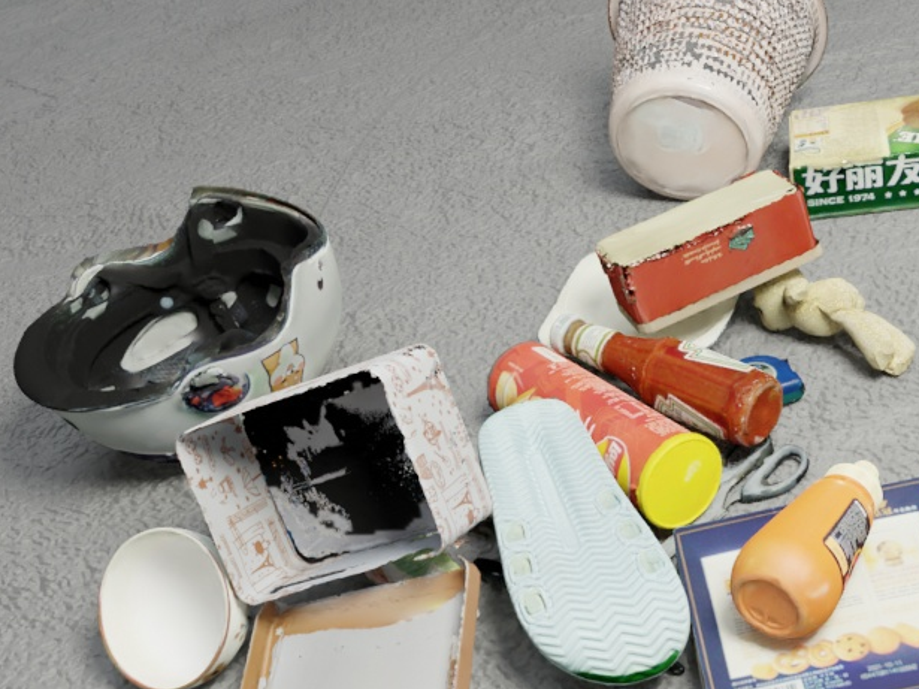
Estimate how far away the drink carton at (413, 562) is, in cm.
97.8
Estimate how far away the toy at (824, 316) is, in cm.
111.7
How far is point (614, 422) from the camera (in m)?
1.000
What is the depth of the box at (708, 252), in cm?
112.4
